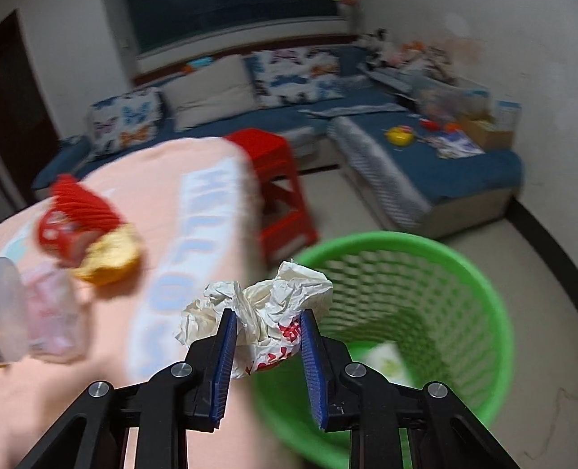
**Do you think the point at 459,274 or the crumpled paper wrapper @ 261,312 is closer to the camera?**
The crumpled paper wrapper @ 261,312.

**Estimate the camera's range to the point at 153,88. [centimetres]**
Around 162.0 centimetres.

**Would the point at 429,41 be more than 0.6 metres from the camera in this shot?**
Yes.

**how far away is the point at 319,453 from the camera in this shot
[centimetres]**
Around 15.9 centimetres.

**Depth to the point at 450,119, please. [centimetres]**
Around 116.5 centimetres.

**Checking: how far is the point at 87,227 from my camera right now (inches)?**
Around 11.3 inches.

